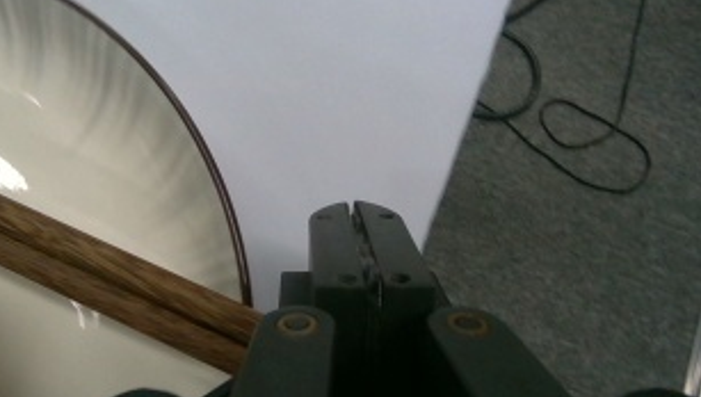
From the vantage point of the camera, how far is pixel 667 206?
2.914ft

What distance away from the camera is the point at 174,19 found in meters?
0.149

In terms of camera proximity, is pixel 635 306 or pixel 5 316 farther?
pixel 635 306

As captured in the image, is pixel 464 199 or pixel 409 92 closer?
pixel 409 92

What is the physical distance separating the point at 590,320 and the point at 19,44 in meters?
0.882

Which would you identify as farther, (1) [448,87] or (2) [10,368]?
(1) [448,87]

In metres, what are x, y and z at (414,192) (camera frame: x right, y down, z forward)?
(0.019, -0.002, 0.152)

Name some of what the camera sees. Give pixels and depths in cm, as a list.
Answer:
- plate (117, 124): 12.2 cm

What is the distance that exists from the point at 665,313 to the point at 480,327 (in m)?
0.942

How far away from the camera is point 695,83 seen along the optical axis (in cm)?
94.3

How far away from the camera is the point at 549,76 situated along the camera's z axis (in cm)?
89.6

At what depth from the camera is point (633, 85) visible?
3.020 ft

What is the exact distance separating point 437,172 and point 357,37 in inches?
1.94

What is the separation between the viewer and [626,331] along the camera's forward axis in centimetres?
83.4

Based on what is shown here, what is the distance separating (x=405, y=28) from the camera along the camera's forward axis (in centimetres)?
16.2

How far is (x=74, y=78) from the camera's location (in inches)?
4.79

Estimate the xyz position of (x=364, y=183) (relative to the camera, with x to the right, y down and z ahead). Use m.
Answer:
(0.004, -0.004, 0.149)

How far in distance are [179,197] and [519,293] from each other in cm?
77.7
